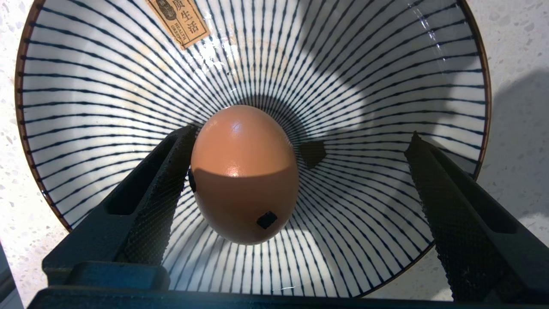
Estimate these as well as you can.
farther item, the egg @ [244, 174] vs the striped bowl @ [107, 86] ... The striped bowl
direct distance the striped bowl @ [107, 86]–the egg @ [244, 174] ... 3 inches
